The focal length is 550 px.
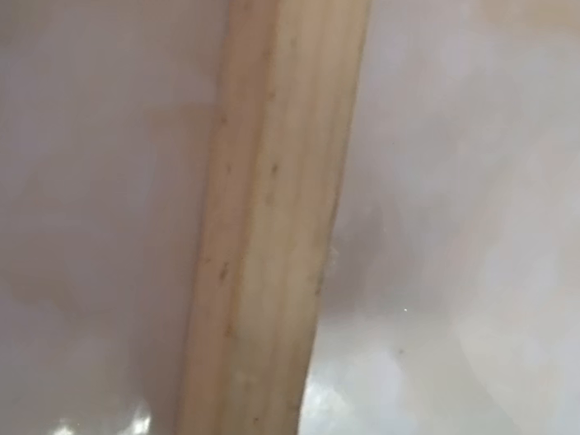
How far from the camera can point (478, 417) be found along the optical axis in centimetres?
13.8

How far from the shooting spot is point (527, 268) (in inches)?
5.23

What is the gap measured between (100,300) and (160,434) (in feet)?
0.090

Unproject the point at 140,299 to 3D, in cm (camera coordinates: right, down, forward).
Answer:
(-2.5, 1.3, 9.5)

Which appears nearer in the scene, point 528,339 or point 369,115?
point 369,115

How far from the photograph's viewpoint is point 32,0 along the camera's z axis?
0.260ft

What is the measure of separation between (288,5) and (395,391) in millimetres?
83

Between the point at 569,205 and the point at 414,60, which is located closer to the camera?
the point at 414,60

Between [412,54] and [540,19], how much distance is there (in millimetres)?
34

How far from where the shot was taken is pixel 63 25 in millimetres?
81

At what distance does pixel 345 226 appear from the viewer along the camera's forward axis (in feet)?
0.356

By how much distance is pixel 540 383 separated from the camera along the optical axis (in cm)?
14.5

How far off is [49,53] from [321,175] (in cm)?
4.2

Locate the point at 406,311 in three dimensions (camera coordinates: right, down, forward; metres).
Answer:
(0.026, 0.019, 0.120)

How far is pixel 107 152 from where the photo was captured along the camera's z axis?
0.088 metres

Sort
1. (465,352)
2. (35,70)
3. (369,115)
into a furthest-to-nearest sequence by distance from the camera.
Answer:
(465,352) > (369,115) > (35,70)

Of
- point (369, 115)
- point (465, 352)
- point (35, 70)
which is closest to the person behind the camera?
point (35, 70)

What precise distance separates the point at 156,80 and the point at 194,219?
0.022m

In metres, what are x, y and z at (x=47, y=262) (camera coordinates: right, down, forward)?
(-0.037, 0.006, 0.088)

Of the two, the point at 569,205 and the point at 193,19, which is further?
the point at 569,205

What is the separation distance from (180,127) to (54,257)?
27mm

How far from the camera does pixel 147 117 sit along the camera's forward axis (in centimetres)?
8.9

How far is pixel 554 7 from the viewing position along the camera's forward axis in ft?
0.384
